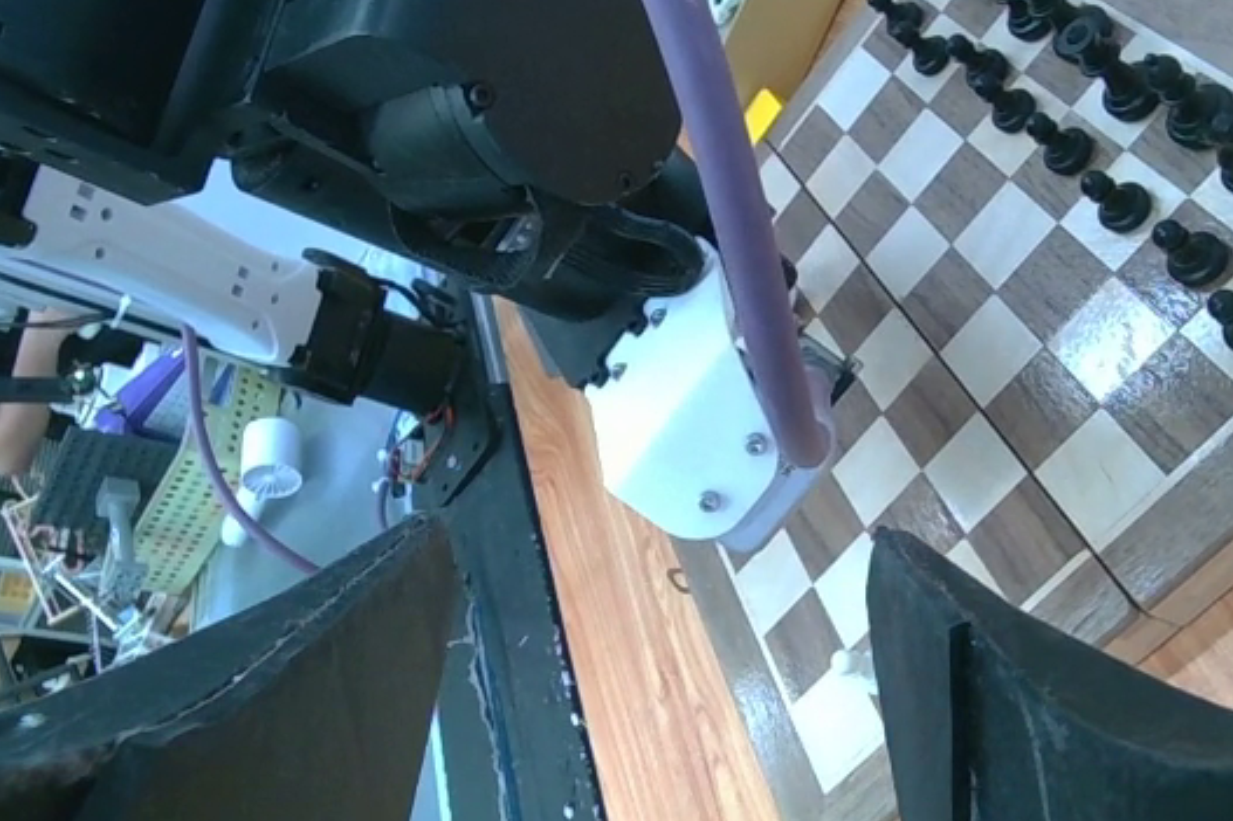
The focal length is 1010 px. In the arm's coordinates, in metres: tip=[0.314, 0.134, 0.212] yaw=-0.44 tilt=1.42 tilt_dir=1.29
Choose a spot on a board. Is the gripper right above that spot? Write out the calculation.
Board: pixel (1110, 457)
Spot straight below the gripper: (1170, 707)
Error right in the image: about -0.002 m
Error up in the image: about 0.072 m
Image right, in the arm's axes = (cos(yaw), sin(yaw)) = (cos(-0.44), sin(-0.44)) = (0.905, -0.426)
Image up, in the arm's axes = (-sin(yaw), cos(yaw)) = (0.426, 0.905)
Move = error right * image right + error up * image up = -0.002 * (0.905, -0.426) + 0.072 * (0.426, 0.905) = (0.029, 0.066) m
Goal = tip + move = (0.314, 0.134) + (0.029, 0.066) = (0.343, 0.200) m
Distance to move = sqrt(0.029^2 + 0.066^2) = 0.072 m
Lined up (within 0.02 m)? 0.072 >= 0.02, so no
